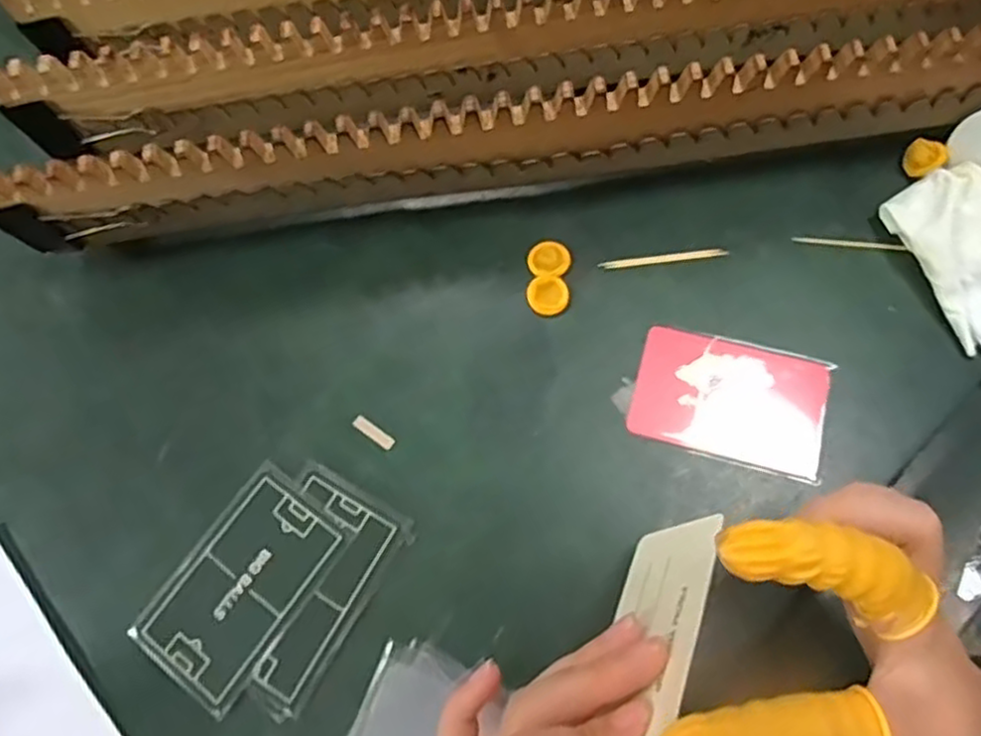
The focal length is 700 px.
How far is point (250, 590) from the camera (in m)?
0.306
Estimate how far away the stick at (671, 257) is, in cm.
35.2
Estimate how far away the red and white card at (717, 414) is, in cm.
32.6
